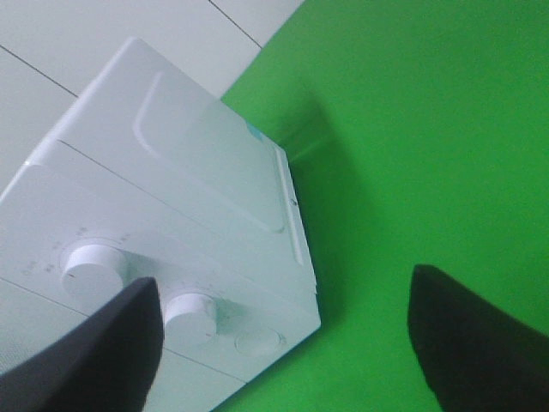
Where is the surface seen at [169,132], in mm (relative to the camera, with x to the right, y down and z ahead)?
(-90, -49, 365)

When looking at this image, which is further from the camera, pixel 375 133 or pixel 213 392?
pixel 375 133

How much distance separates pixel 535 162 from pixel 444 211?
7.1 centimetres

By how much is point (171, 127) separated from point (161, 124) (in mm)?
12

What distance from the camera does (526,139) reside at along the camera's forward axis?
0.330 m

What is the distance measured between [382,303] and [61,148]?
0.250m

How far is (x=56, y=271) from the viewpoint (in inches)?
11.30

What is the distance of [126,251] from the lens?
0.278m

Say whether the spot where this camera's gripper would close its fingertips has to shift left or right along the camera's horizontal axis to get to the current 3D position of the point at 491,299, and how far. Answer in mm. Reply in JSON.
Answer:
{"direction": "right", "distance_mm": 136}

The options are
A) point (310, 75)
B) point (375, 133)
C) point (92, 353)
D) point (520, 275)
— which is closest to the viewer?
point (92, 353)

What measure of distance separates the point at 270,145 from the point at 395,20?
257 mm

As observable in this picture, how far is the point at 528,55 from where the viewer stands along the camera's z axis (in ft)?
1.257

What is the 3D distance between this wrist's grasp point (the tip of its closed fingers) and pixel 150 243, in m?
0.179

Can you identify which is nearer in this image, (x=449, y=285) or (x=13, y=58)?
(x=449, y=285)

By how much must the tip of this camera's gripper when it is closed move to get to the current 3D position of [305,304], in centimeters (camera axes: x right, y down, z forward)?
(2.4, 5.9, 21.9)

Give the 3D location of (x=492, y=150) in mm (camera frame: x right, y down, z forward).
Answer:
(174, -32, 346)

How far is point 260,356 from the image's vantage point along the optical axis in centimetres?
35.0

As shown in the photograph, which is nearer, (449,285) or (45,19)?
(449,285)

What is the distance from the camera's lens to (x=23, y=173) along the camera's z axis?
24.8 cm

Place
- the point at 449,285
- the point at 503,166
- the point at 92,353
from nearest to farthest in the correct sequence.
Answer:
the point at 92,353, the point at 449,285, the point at 503,166

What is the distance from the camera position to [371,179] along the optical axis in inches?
17.10

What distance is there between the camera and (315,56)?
0.746 metres

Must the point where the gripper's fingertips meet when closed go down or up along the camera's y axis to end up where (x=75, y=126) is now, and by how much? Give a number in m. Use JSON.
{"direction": "up", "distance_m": 0.072}

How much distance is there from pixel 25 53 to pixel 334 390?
2.732 feet

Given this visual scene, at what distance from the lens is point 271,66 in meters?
0.881

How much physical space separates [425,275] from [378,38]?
0.562 meters

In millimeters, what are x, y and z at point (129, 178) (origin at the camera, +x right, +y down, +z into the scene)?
(-95, -8, 283)
